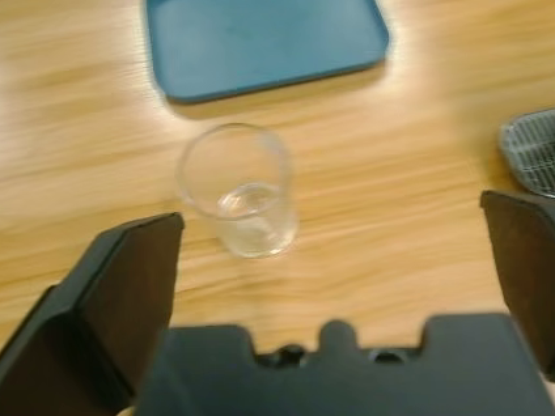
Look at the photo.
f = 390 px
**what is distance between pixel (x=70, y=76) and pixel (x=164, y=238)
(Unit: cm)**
~38.2 cm.

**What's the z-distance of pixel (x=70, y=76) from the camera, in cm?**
~42.5 cm.

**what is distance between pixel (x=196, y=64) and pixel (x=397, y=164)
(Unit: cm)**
~22.3 cm.

